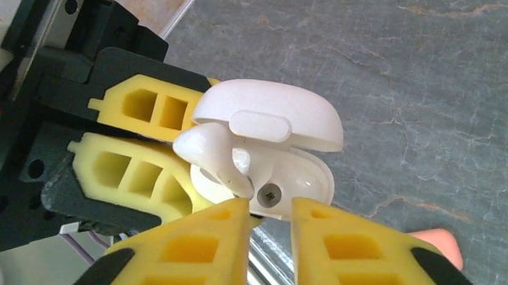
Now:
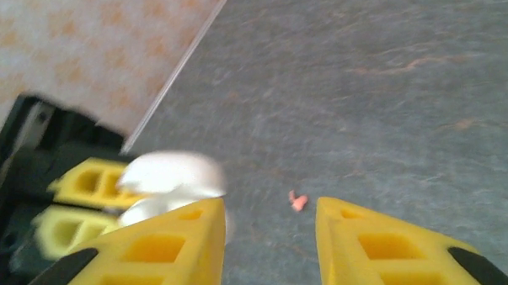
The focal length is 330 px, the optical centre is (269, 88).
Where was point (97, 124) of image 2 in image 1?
[140, 23]
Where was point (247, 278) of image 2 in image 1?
hidden
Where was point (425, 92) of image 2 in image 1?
[490, 44]
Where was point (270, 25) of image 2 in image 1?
out of view
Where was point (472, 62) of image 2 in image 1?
out of view
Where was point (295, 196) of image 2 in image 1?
hidden
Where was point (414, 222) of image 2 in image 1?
[452, 180]
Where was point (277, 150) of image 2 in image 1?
[308, 86]
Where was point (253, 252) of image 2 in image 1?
hidden
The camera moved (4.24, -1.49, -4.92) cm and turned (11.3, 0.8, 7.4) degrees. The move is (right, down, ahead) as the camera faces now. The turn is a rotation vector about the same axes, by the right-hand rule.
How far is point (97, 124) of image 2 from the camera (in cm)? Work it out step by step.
Match in image 1: (140, 23)
Lens distortion: small
Without the rotation = (140, 23) rotated by (-11.3, -0.8, -7.4) degrees = (133, 106)
Parallax in x = 133 - 97 = 36 px
Pixels from centre = 133 - 269 = -136 px
Depth = (focal length · move right - pixels from centre · move ahead) / parallax = (330 · 4.24 - (-136) · (-4.92)) / 36 = (1399.2 - 669.12) / 36 = 730.08 / 36 = 20.3 cm
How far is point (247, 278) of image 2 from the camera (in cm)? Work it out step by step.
Match in image 1: hidden, so can't triangulate
Depth by eye ≈ 45.8 cm
